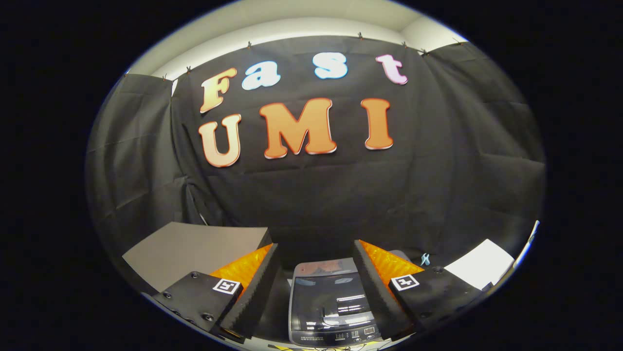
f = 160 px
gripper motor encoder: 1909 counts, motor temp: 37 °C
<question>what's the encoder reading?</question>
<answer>1909 counts</answer>
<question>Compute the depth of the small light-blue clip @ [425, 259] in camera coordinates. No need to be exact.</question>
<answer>881 mm, roughly.</answer>
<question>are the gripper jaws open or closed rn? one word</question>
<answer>Open</answer>
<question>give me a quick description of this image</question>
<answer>A fisheye view past two gripper fingers shows a dark glossy device, a black curtain with colourful letters on it, and flat grey and white panels to the sides.</answer>
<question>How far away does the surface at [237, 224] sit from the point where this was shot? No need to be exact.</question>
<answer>I'd estimate 1007 mm.</answer>
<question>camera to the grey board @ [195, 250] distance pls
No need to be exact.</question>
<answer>Around 254 mm.</answer>
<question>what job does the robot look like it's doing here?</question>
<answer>It seems to be positioning its gripper near a dark glossy device, though the exact task isn't clear.</answer>
